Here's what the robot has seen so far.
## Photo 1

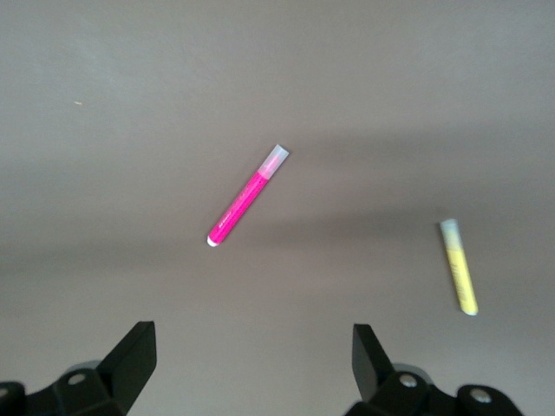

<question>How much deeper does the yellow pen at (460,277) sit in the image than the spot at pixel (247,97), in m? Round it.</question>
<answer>0.07 m</answer>
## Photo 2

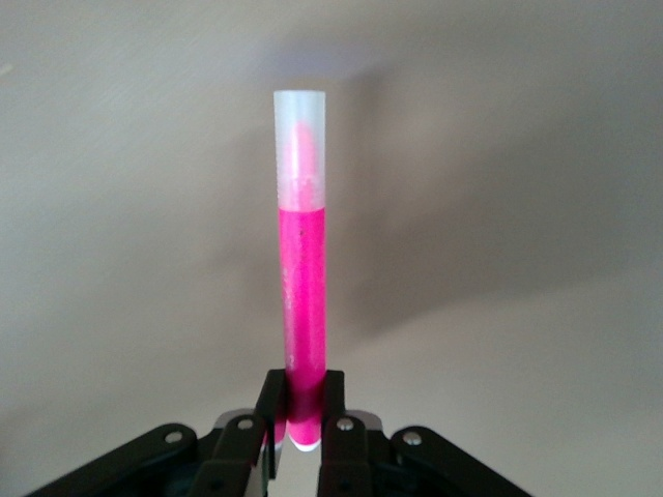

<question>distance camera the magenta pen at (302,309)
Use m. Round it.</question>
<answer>0.14 m</answer>
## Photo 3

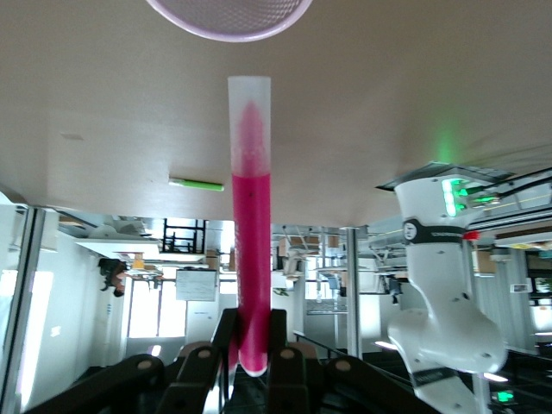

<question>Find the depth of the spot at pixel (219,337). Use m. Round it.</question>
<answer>0.13 m</answer>
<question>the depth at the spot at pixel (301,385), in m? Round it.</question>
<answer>0.10 m</answer>
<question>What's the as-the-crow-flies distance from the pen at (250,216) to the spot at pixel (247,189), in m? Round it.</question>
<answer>0.01 m</answer>
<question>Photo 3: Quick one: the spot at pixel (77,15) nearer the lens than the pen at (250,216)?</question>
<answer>No</answer>
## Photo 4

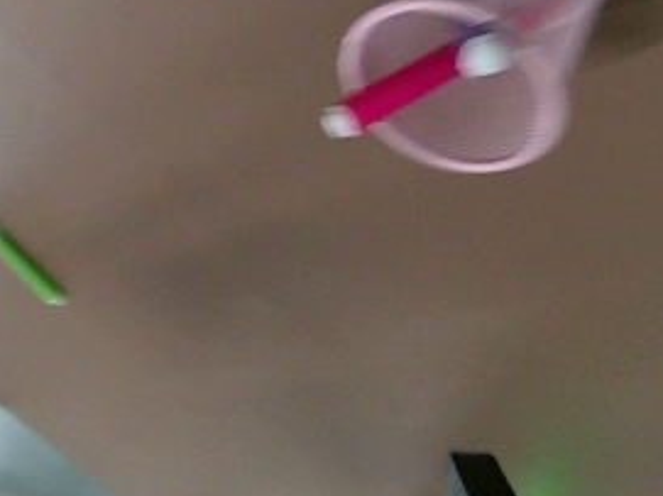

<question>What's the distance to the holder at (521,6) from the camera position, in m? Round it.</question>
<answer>0.36 m</answer>
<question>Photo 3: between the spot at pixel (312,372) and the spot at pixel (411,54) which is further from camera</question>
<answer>The spot at pixel (411,54)</answer>
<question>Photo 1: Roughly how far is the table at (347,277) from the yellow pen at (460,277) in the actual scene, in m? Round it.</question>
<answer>0.14 m</answer>
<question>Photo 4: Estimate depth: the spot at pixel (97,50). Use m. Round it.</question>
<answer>0.63 m</answer>
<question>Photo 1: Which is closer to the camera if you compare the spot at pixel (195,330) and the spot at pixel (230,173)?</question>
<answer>The spot at pixel (230,173)</answer>
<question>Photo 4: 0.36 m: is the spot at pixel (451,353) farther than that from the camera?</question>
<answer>Yes</answer>
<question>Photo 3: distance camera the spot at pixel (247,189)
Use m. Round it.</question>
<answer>0.13 m</answer>
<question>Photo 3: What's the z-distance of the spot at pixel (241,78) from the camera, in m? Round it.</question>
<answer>0.12 m</answer>
